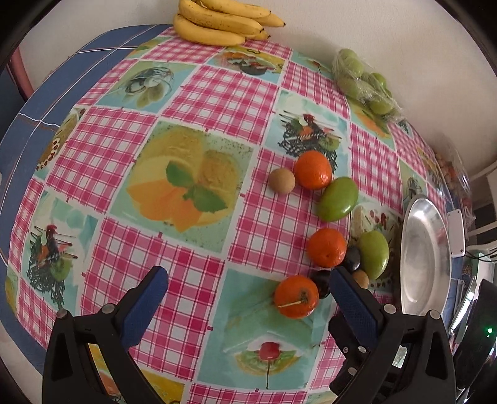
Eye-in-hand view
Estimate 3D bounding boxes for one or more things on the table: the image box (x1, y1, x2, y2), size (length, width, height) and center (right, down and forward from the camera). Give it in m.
1. green oval fruit: [357, 230, 389, 280]; [0.050, 0.030, 0.033]; [0.129, 0.056, 0.169] m
2. green oval fruit: [317, 177, 358, 222]; [0.050, 0.033, 0.031]; [0.086, -0.001, 0.180] m
3. brown round fruit: [268, 168, 296, 195]; [0.024, 0.021, 0.020]; [0.030, -0.018, 0.179] m

